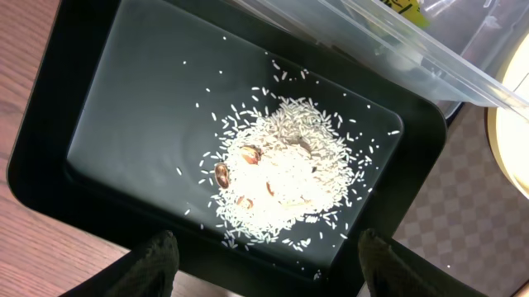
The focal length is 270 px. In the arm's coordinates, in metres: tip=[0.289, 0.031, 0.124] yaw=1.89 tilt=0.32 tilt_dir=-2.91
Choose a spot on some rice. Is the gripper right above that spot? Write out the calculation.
Rice: pixel (281, 165)
Spot straight below the gripper: (261, 168)
Gap right in the image ≈ 0.016 m
Gap up in the image ≈ 0.003 m
Image right, in the arm's axes = (cos(yaw), sin(yaw)) = (cos(1.89), sin(1.89)) = (-0.314, 0.949)
Image up, in the arm's axes = (-sin(yaw), cos(yaw)) = (-0.949, -0.314)
Move = gap right × image right + gap up × image up = 0.016 × (-0.314, 0.949) + 0.003 × (-0.949, -0.314) = (-0.008, 0.014) m
Target = tip + move = (0.289, 0.031) + (-0.008, 0.014) = (0.281, 0.045) m
Distance to move = √((-0.008)² + 0.014²) = 0.016 m
Lined up (within 0.02 m)? 0.016 < 0.02, so yes
